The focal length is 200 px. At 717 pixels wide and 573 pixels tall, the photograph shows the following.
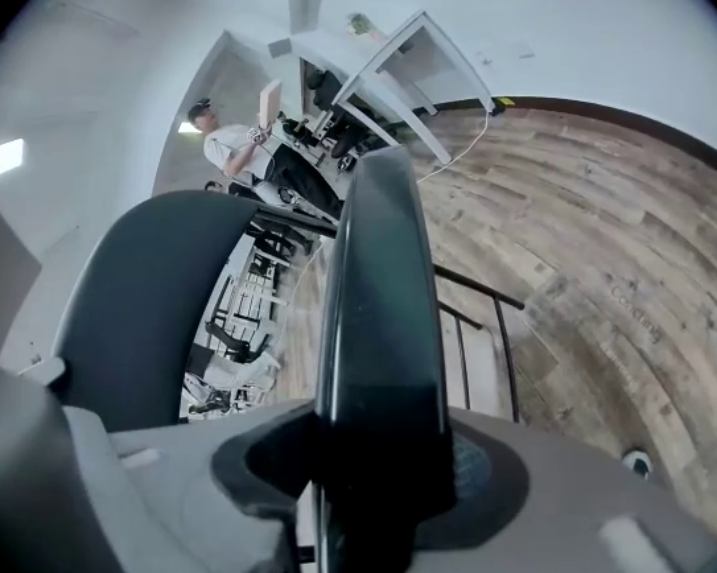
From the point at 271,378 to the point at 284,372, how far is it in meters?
0.434

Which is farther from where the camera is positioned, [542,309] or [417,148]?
[417,148]

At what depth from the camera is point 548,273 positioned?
0.514 meters

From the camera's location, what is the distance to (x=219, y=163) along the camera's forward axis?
4.425 feet

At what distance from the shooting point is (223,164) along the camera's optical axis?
135.6 cm

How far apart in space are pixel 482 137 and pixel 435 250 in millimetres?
814

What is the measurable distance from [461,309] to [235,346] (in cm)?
336.6

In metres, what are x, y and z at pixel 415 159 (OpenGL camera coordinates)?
(0.459, 1.069, -1.483)

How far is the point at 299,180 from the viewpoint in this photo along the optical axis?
1.628m

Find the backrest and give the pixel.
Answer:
(143, 296)

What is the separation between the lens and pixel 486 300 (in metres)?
0.683

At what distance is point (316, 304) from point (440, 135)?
1891 mm

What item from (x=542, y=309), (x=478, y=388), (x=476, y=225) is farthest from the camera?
(x=476, y=225)

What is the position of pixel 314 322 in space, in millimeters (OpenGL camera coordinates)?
(-426, -350, -1892)

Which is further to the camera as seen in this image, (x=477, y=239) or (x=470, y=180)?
(x=470, y=180)

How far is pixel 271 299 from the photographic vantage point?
2773 mm

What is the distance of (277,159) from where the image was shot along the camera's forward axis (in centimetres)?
150.3

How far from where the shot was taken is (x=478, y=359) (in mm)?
623
